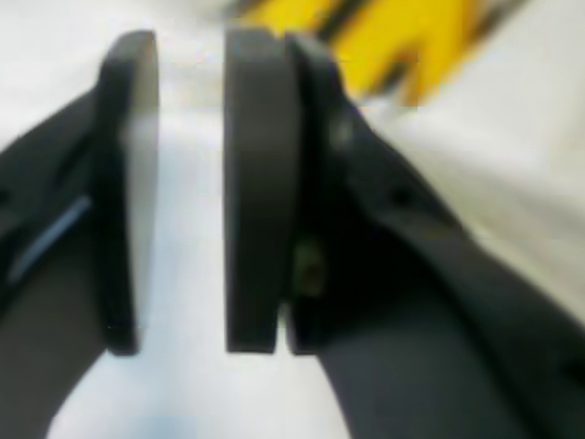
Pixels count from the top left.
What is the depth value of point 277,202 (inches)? Its depth is about 3.6 in.
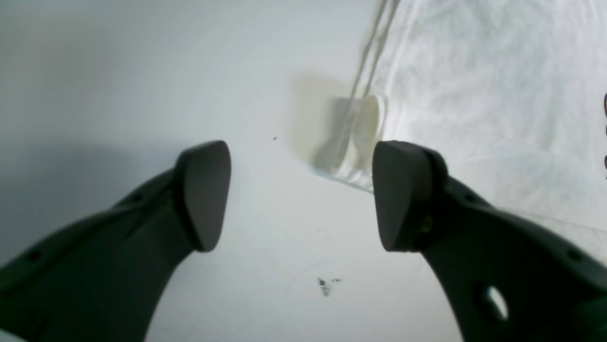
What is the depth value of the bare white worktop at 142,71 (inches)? Its depth is about 8.6 in.
